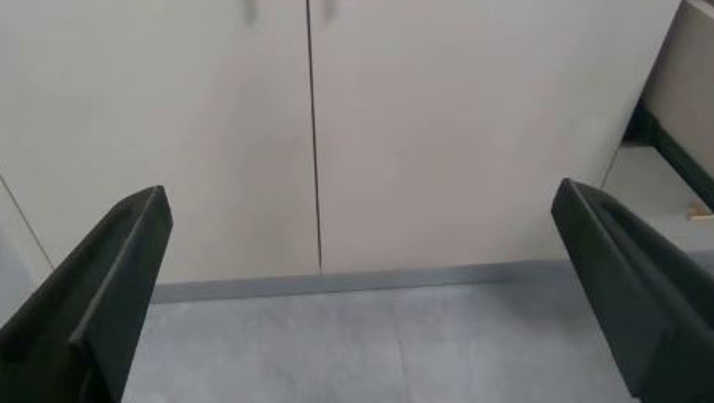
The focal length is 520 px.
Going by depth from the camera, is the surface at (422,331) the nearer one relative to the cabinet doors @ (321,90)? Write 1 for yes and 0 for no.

0

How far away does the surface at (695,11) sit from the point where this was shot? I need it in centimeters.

I'd estimate 60.9 centimeters.

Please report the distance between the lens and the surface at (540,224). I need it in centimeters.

Roughly 82.2 centimeters.

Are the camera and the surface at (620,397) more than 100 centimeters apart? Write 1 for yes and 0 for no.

0

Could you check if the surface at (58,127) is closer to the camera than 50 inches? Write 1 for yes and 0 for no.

1

